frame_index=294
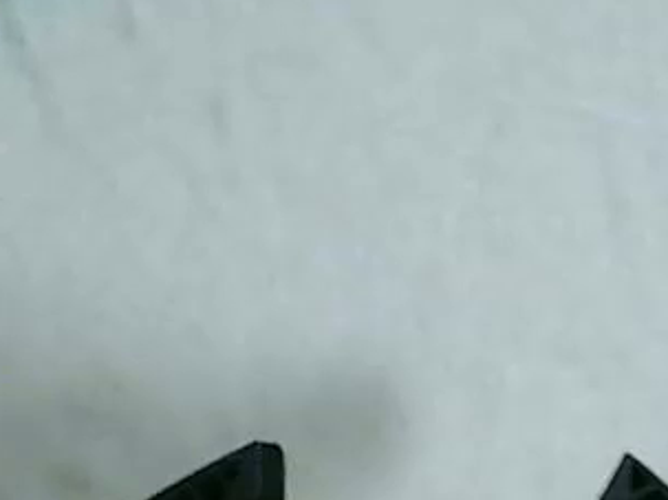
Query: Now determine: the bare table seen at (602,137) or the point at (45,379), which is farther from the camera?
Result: That's the bare table seen at (602,137).
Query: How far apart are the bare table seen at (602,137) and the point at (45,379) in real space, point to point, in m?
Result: 0.103 m
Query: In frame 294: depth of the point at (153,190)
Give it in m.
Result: Depth: 0.158 m.
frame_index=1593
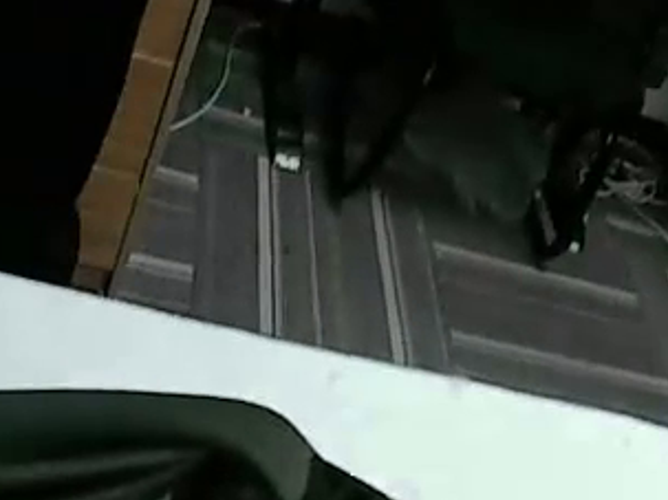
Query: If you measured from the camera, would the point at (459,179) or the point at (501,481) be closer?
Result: The point at (501,481) is in front.
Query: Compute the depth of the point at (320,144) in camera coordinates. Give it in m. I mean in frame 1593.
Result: About 1.943 m.
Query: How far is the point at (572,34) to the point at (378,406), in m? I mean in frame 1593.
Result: roughly 1.213 m
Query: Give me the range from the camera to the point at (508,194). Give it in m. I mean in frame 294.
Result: Somewhere near 0.171 m.
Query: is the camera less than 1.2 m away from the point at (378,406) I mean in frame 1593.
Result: Yes
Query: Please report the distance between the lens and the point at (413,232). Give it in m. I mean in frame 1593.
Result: Around 1.838 m.
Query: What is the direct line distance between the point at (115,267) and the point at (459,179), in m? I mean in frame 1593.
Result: My estimate is 0.792 m.
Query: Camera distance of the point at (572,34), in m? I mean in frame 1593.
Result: Depth: 1.618 m.
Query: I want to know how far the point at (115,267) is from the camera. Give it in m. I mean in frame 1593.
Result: Around 1.437 m.
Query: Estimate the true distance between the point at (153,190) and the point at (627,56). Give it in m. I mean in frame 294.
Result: Close to 0.089 m.
